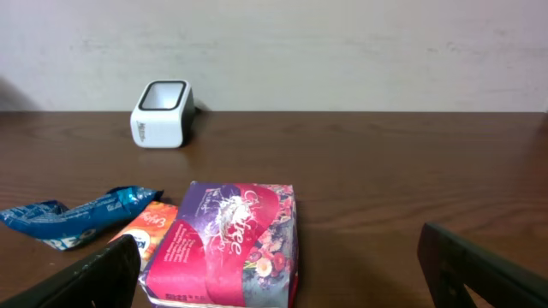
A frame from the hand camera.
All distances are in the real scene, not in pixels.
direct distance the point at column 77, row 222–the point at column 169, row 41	0.383 meters
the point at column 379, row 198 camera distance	0.364 meters
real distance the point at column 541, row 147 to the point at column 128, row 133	0.736 meters
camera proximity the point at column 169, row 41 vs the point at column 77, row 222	The point at column 77, row 222
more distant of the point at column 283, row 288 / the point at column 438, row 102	The point at column 438, row 102
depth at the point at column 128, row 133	0.536 meters
